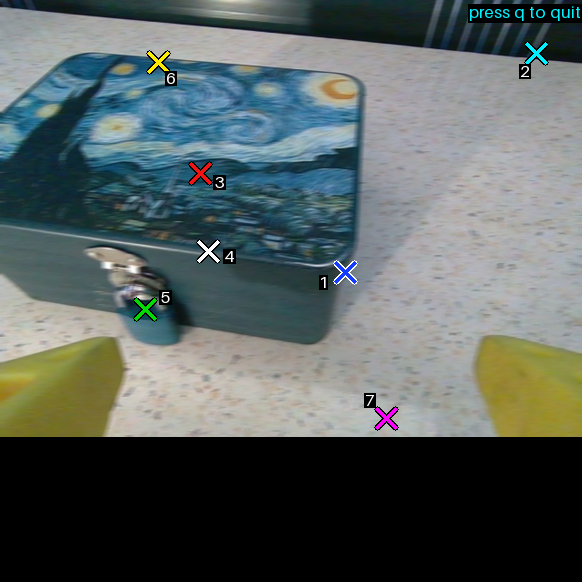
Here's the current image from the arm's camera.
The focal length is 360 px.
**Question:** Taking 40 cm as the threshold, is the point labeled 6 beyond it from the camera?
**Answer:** No

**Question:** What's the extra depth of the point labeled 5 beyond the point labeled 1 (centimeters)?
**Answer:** 3.0 cm

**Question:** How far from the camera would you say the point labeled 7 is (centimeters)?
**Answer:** 15.5 cm

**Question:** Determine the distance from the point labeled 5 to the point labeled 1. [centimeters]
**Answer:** 9.1 cm

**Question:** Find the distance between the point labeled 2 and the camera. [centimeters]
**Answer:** 38.4 cm

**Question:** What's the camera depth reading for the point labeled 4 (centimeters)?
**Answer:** 12.2 cm

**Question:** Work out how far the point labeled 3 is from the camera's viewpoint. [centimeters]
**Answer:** 14.5 cm

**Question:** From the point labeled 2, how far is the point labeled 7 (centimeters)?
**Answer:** 42.0 cm

